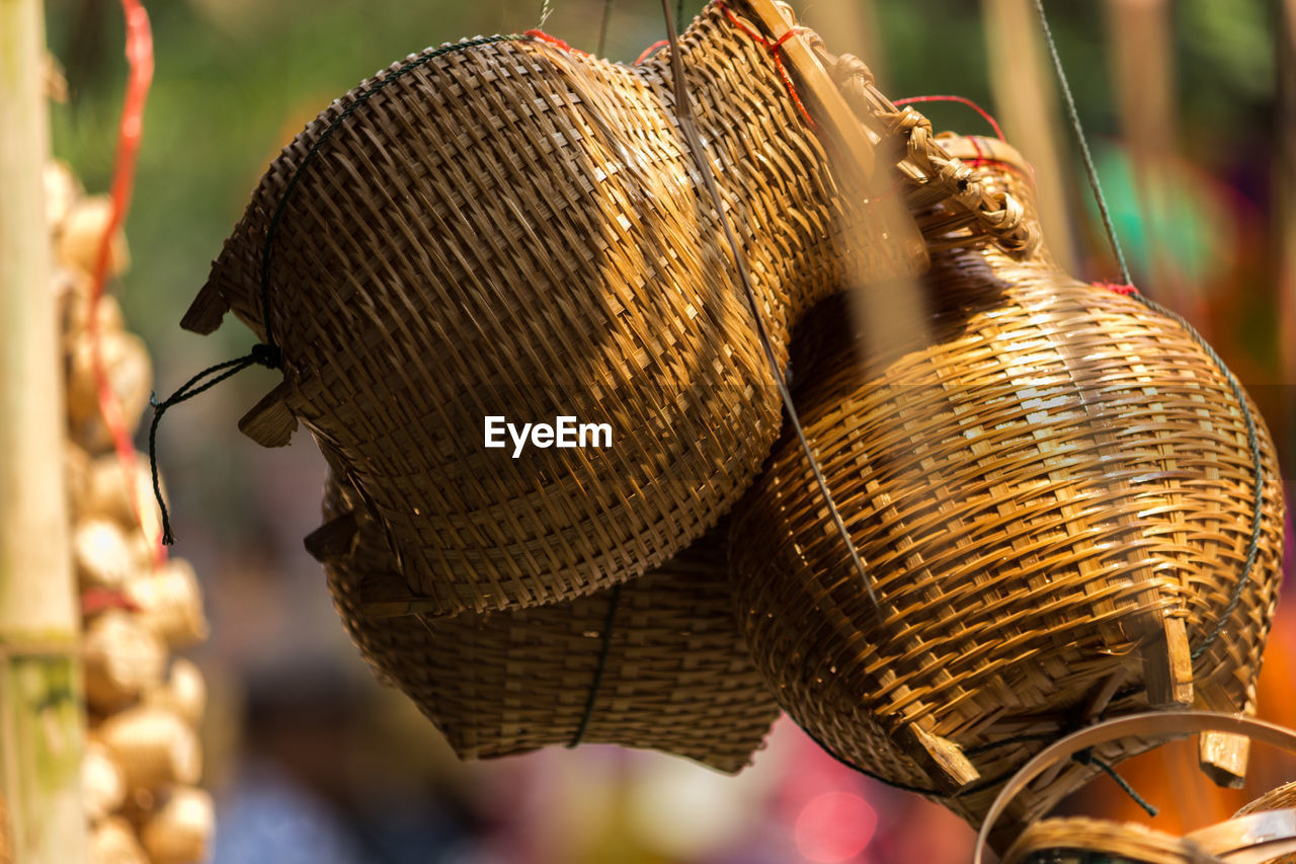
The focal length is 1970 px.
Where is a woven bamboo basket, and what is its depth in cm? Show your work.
Position in the image: (1009, 528)
Edges: (865, 767), (1144, 305)
Span in pixels = sqrt((1144 - 865)^2 + (767 - 305)^2) = 540 px
Real span ≈ 14.9 cm
Depth = focal length * real span / span in pixels = 1970 * 14.9 / 540 = 54.4 cm
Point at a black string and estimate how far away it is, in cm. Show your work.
Position in the image: (185, 394)
Edges: (162, 540), (253, 345)
Span in pixels = sqrt((253 - 162)^2 + (540 - 345)^2) = 215 px
Real span ≈ 6.1 cm
Depth = focal length * real span / span in pixels = 1970 * 6.1 / 215 = 55.9 cm
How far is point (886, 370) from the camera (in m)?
0.563
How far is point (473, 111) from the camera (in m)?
0.525
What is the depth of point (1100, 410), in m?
0.547
